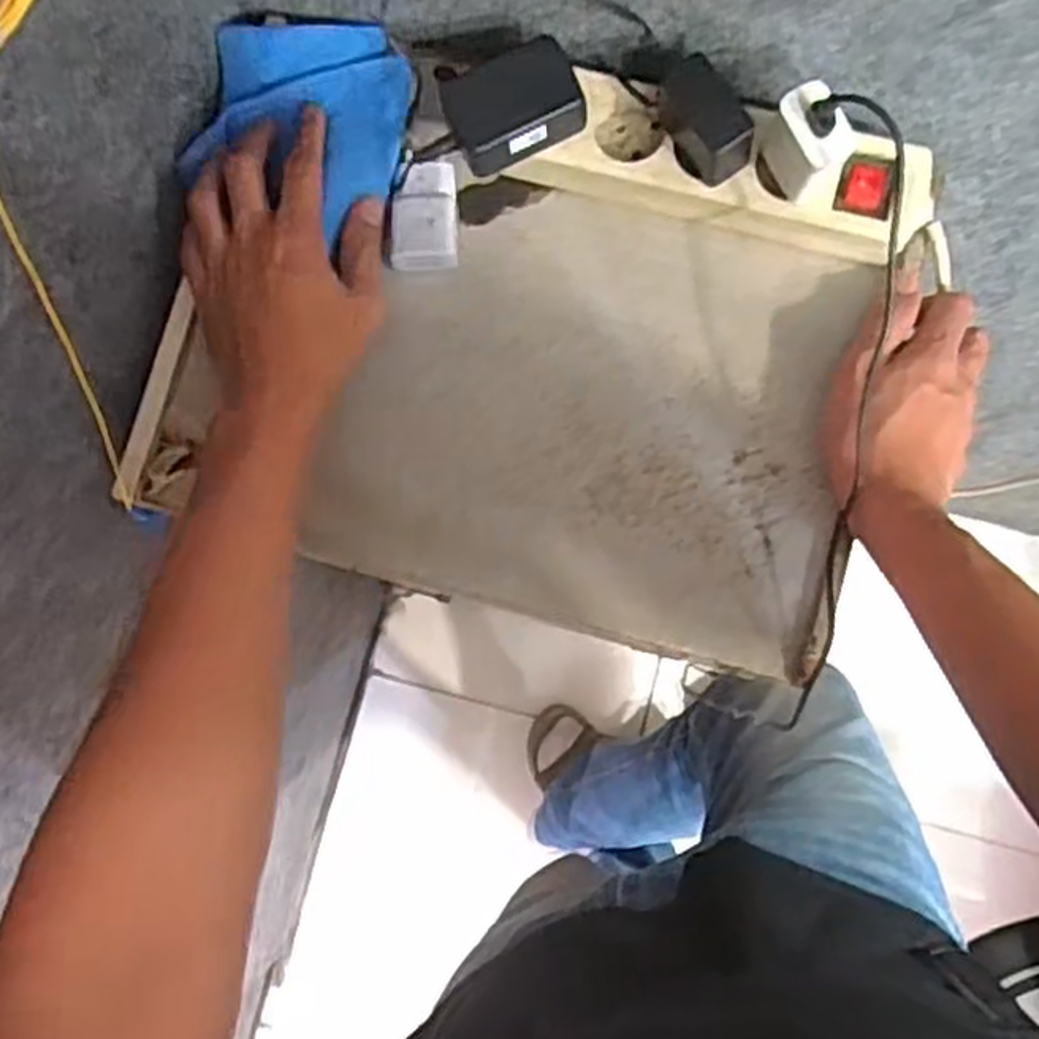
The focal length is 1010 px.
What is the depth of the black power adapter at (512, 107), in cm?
52.3
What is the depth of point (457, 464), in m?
0.550
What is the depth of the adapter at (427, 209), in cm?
56.6
